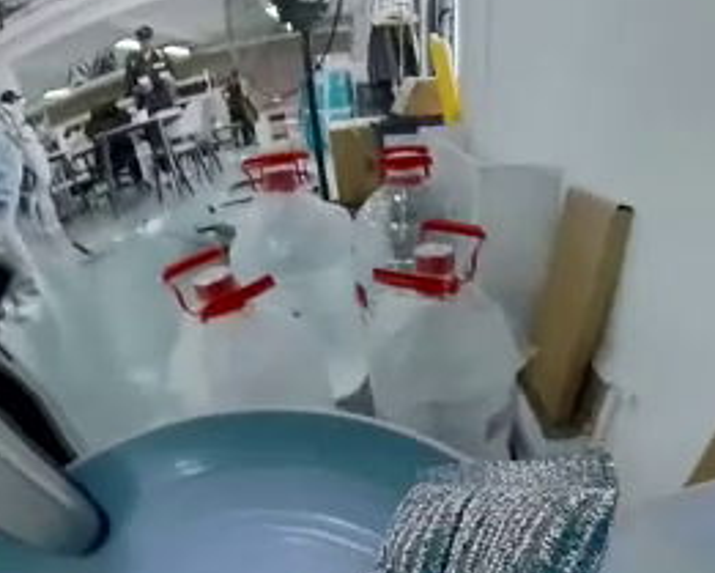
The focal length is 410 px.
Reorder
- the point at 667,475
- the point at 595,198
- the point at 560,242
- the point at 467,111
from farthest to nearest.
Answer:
the point at 467,111 → the point at 560,242 → the point at 595,198 → the point at 667,475

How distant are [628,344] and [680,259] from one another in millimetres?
197

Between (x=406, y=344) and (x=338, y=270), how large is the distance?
0.350 m

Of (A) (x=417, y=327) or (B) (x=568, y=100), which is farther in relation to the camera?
(B) (x=568, y=100)

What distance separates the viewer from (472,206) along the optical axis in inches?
32.90

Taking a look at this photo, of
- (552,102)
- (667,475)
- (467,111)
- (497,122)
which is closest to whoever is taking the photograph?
(667,475)

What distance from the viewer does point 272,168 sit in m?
0.893

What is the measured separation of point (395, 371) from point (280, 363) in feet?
0.577

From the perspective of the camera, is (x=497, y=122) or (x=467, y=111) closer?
(x=497, y=122)

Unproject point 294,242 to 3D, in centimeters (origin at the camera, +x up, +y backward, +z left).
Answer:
(8.6, -87.7, 12.2)

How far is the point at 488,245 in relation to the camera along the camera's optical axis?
84.5 centimetres

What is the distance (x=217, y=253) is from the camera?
76.9 cm

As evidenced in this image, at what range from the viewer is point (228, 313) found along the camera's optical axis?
64.2 centimetres

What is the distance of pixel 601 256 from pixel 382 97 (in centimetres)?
400.6

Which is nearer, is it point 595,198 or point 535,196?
point 595,198

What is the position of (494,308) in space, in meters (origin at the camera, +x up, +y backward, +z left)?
(-0.026, -0.613, -0.201)

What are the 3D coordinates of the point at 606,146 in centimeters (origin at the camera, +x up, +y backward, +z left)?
(28.2, -69.2, -42.1)

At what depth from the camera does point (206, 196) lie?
3.483 metres

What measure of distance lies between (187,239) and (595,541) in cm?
269.7

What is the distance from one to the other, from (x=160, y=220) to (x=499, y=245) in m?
2.803

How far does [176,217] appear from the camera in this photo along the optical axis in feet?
10.018

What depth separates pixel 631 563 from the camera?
0.099m

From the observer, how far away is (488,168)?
80.2cm
